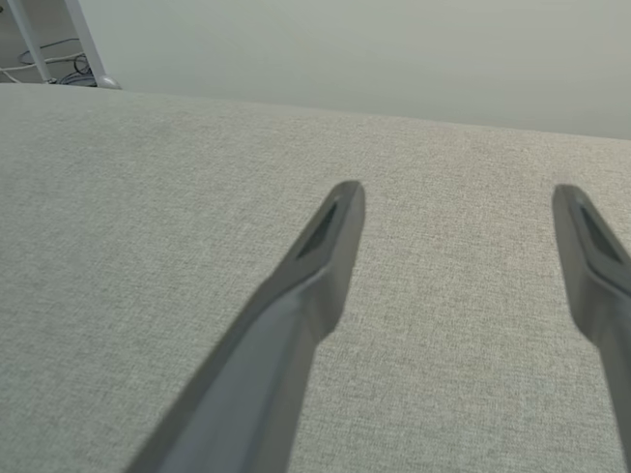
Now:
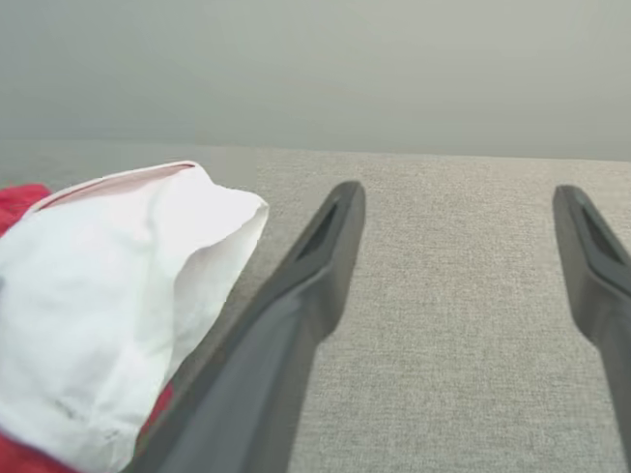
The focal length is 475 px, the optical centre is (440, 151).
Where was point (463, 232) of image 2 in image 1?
hidden
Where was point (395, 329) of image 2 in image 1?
[516, 296]
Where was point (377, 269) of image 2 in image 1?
[494, 239]
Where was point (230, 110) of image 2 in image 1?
[330, 75]
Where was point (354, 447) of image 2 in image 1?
[488, 397]
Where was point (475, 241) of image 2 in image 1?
hidden
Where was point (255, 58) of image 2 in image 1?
[358, 26]
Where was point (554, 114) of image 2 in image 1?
out of view
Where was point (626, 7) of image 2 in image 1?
out of view
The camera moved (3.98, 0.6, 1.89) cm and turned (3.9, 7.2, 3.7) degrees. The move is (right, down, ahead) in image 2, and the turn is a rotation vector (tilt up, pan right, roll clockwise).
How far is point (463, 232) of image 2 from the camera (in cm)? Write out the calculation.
Match in image 1: hidden, so can't triangulate
Estimated depth ≈ 33.4 cm
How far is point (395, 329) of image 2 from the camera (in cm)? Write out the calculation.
Match in image 1: (516, 296)
Lens distortion: small
With the camera's turn undone = (516, 296) rotated by (-3.9, -7.2, -3.7) degrees = (467, 327)
Shift in x = 467 − 395 = 72 px
Pixels from centre = 467 − 440 = 27 px
Depth = (focal length × move right − pixels from centre × move ahead) ÷ shift = (475 × 3.98 − 27 × 1.89) ÷ 72 = (1890.5 − 51.03) ÷ 72 = 1839.47 ÷ 72 = 25.5 cm
